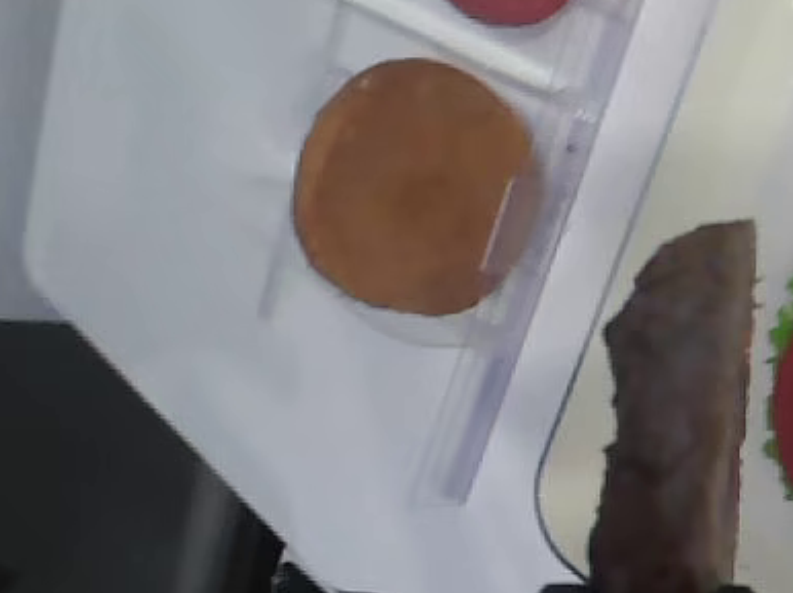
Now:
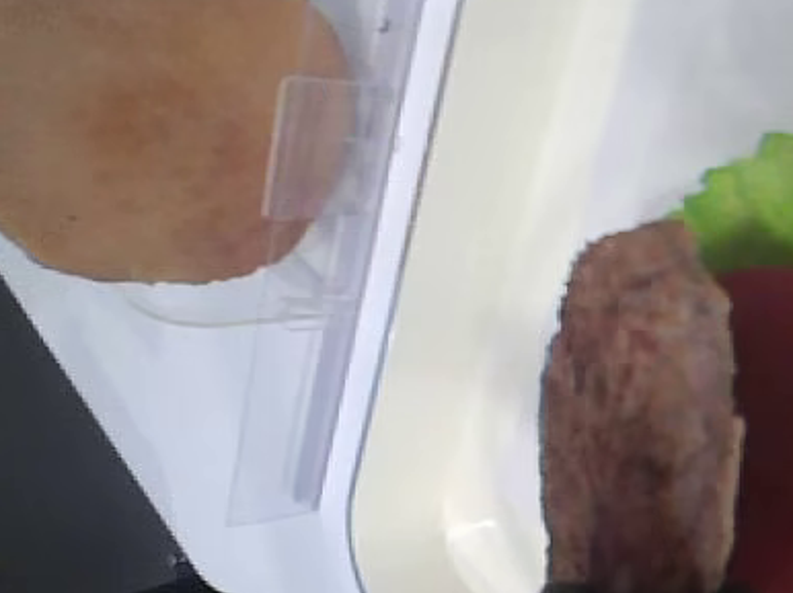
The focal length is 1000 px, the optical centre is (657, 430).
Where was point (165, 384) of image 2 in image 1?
[299, 424]
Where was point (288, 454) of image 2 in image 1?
[440, 462]
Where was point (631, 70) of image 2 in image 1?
[775, 171]
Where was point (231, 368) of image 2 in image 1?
[379, 402]
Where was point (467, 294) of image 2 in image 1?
hidden
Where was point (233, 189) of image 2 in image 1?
[462, 251]
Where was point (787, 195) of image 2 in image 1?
out of view
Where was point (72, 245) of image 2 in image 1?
[364, 283]
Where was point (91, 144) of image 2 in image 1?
[389, 214]
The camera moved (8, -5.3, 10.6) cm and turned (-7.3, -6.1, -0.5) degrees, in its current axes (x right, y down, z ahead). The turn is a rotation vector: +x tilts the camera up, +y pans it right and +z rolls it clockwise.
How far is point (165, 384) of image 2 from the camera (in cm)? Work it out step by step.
Same point in image 1: (299, 424)
Lens distortion: small
Corrected for the turn = (299, 424) rotated by (7.3, 6.1, 0.5) degrees = (413, 295)
Parallax in x = 413 - 165 = 248 px
Pixels from centre = 413 - 657 = -244 px
Depth = (focal length * move right - pixels from centre * move ahead) / parallax = (1000 * 8 - (-244) * 10.6) / 248 = (8000 - (-2586.4)) / 248 = 10586.4 / 248 = 42.7 cm
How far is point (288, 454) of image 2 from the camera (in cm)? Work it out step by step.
Same point in image 1: (440, 462)
Lens distortion: small
Corrected for the turn = (440, 462) rotated by (7.3, 6.1, 0.5) degrees = (549, 333)
Parallax in x = 549 - 288 = 261 px
Pixels from centre = 549 - 657 = -108 px
Depth = (focal length * move right - pixels from centre * move ahead) / parallax = (1000 * 8 - (-108) * 10.6) / 261 = (8000 - (-1144.8)) / 261 = 9144.8 / 261 = 35.0 cm
